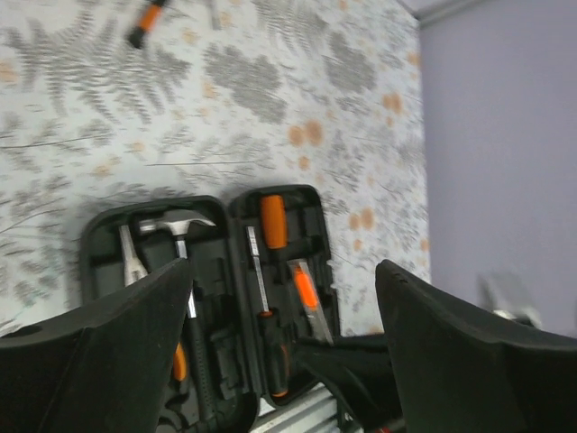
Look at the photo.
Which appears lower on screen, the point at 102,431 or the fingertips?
The point at 102,431 is lower in the photo.
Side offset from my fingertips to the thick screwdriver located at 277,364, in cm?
Roughly 1.1 cm left for the thick screwdriver located at 277,364.
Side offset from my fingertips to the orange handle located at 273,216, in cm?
Roughly 1.6 cm left for the orange handle located at 273,216.
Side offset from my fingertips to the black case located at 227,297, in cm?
Roughly 6.2 cm left for the black case located at 227,297.
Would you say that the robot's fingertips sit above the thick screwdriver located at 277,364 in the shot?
Yes.
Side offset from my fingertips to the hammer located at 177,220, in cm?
Roughly 10.3 cm left for the hammer located at 177,220.
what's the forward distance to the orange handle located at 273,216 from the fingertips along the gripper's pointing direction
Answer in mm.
187 mm forward.
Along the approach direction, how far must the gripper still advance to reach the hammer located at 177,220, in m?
The hammer located at 177,220: 0.131 m.
